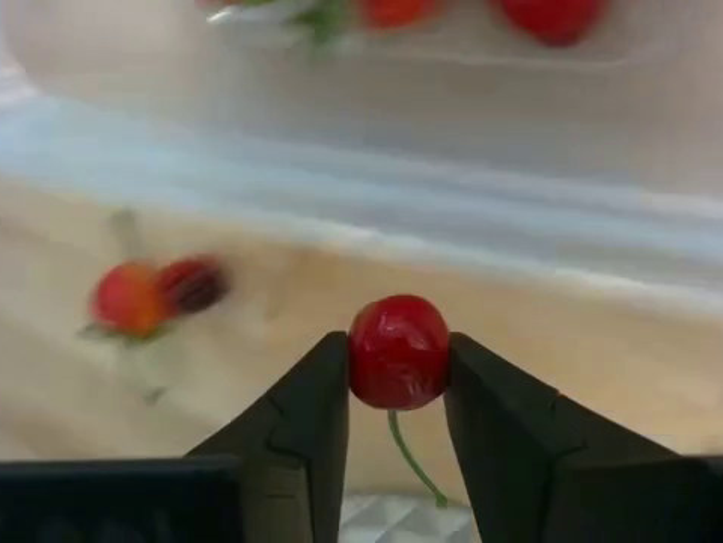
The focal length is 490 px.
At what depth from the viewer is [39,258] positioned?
7.40 inches

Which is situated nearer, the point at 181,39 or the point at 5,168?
the point at 181,39

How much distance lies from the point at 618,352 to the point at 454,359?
0.196ft

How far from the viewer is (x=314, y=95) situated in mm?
131

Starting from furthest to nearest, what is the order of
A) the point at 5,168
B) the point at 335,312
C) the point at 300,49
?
the point at 5,168 → the point at 335,312 → the point at 300,49

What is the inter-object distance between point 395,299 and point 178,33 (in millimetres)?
100

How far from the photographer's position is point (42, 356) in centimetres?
20.9

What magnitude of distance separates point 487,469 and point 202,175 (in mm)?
117

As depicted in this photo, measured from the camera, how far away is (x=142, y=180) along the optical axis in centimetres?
15.9

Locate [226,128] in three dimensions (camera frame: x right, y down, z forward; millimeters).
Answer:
(-39, -41, 143)

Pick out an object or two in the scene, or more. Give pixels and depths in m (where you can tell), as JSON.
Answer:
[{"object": "clear squarish plastic tupperware", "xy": [514, 136]}, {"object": "small round glossy red cherry", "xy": [398, 350], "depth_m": 0.095}]

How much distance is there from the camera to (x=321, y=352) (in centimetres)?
9.4

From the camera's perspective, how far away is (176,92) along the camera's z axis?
144 millimetres

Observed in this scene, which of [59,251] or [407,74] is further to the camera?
[59,251]

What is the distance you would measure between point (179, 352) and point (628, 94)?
0.528 ft

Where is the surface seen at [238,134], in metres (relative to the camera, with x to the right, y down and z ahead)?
(-0.036, -0.039, 0.142)

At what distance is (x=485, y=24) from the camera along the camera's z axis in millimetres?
112

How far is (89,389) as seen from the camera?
20.6 centimetres
